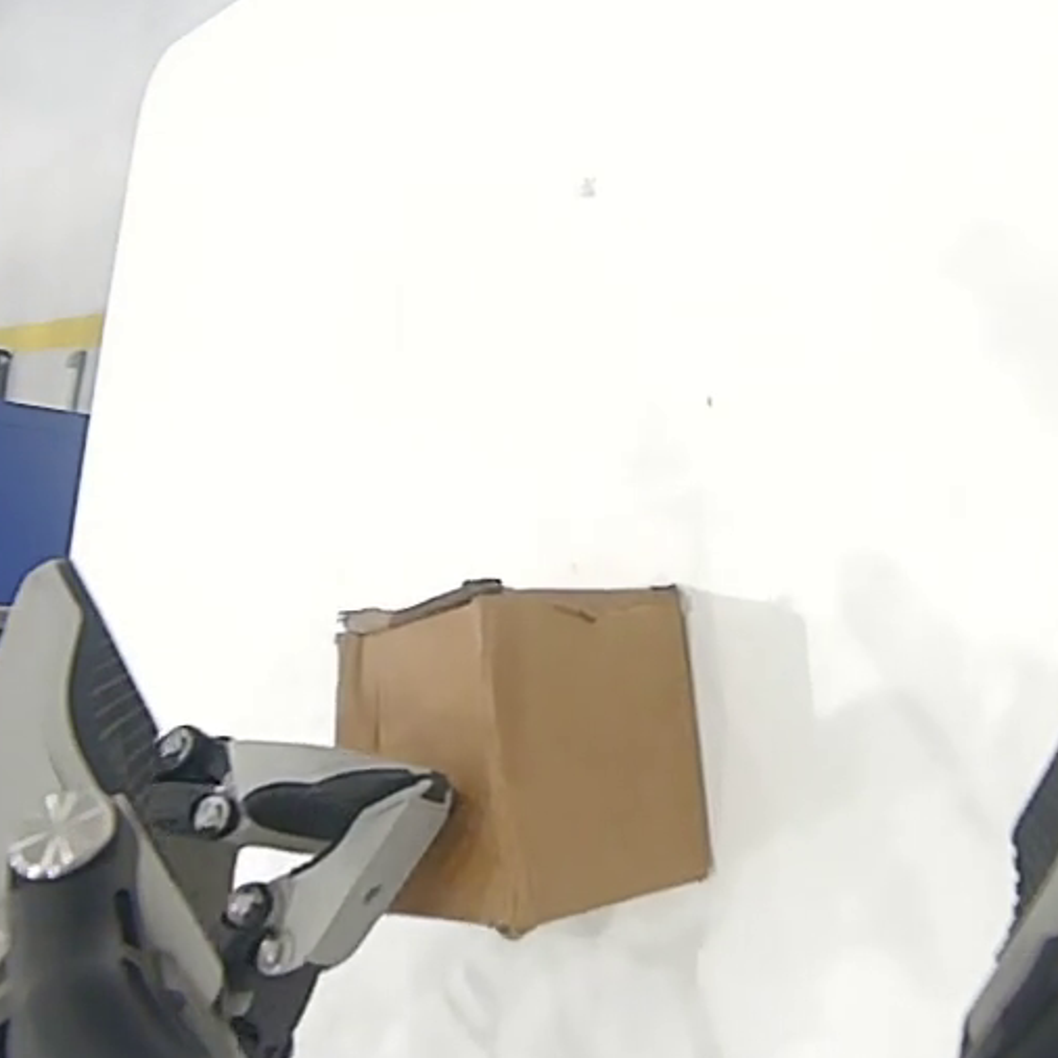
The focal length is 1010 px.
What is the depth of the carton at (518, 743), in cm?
25.8
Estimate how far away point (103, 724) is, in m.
0.101
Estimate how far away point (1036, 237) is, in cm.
24.6
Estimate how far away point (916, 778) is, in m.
0.250
